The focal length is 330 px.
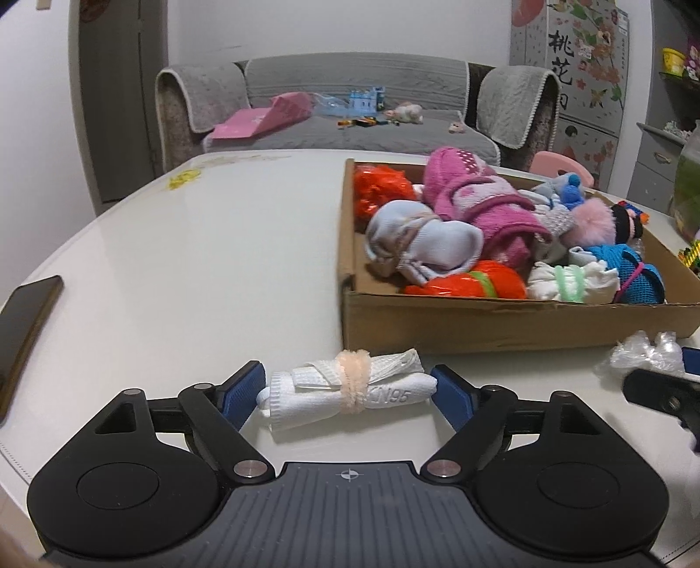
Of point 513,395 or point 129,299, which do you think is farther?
point 129,299

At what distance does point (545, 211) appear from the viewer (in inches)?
9.33

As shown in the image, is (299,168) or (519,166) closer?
(299,168)

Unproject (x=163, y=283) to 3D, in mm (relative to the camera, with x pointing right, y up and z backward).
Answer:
(-146, 12, -229)

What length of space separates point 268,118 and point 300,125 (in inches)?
6.20

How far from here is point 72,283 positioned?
0.743ft

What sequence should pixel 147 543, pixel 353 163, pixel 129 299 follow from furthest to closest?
pixel 353 163, pixel 129 299, pixel 147 543

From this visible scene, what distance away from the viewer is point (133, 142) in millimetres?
1579

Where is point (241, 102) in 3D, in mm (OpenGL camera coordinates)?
(-536, 980, -1359)

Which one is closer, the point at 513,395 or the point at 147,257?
the point at 513,395

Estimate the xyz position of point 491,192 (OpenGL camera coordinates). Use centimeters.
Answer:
(10.4, 7.7, -21.4)

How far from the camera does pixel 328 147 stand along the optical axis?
3.604 ft

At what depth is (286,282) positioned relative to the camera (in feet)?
0.758

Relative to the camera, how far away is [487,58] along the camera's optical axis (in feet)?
4.289

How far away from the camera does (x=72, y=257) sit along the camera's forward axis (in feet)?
0.867

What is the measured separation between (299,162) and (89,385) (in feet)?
1.438

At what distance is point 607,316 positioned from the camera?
0.483ft

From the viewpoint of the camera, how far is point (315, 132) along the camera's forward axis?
1.125 metres

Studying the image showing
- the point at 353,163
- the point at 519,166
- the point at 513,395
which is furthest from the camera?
the point at 519,166

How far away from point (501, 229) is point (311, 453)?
17.8 cm

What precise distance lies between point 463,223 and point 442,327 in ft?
0.238

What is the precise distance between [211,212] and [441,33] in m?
1.726
